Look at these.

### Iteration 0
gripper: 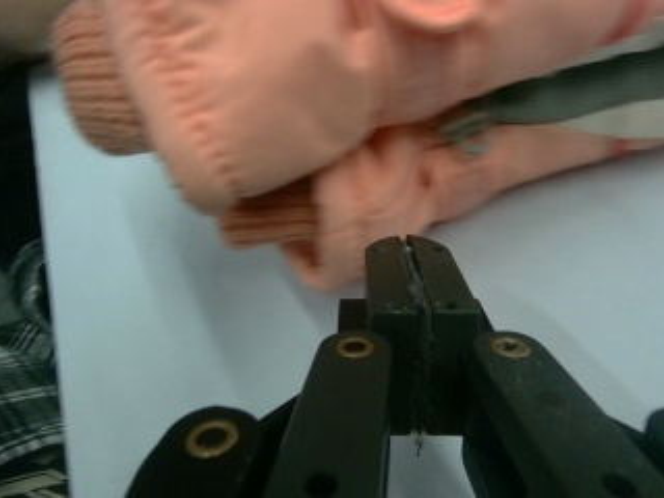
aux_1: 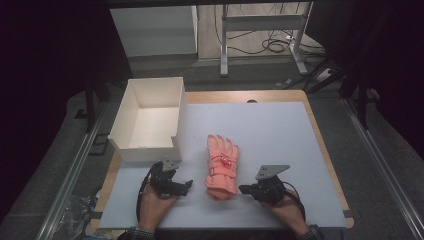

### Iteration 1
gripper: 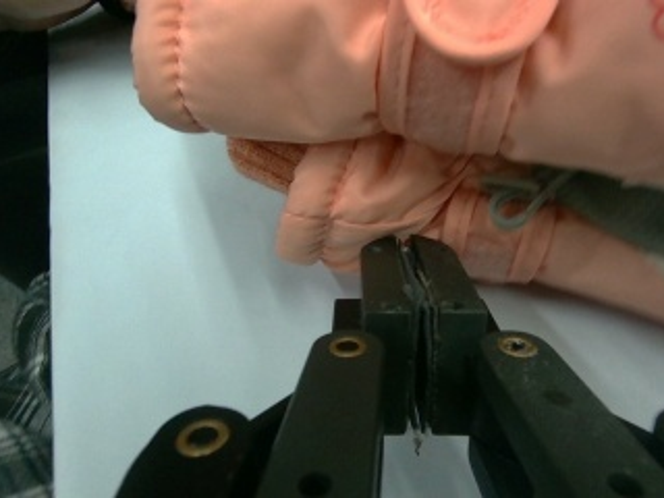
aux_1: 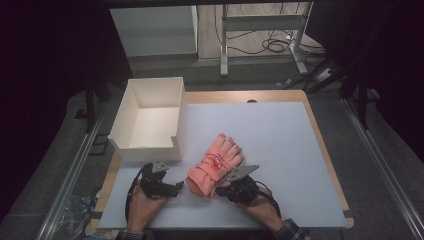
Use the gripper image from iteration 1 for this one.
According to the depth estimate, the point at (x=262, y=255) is 0.144 metres from the camera.
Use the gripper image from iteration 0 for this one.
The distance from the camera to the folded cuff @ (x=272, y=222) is 0.128 metres.
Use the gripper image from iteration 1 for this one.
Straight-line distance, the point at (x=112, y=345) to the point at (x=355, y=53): 0.110 metres.
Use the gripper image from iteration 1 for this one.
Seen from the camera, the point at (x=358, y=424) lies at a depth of 0.055 metres.
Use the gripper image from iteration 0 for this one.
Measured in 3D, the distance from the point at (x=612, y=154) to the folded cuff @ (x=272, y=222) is 0.118 metres.
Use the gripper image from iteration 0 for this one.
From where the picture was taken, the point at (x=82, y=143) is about 0.222 metres away.
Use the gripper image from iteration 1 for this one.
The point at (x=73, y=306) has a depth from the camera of 0.152 metres.
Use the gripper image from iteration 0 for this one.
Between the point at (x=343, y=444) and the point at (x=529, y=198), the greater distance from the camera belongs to the point at (x=529, y=198).
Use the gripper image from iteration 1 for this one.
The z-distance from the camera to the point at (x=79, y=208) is 0.175 metres.
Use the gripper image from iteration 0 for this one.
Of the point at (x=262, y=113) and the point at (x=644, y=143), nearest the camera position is the point at (x=262, y=113).
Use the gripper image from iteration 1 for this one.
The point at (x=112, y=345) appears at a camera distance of 0.140 metres.
